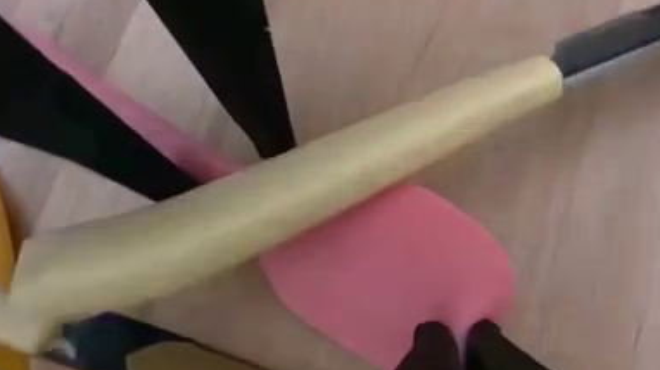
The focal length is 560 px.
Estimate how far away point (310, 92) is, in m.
0.161
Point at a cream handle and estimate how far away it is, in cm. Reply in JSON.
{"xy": [111, 263], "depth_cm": 10.0}
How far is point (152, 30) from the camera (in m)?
0.181
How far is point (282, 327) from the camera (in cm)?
14.0
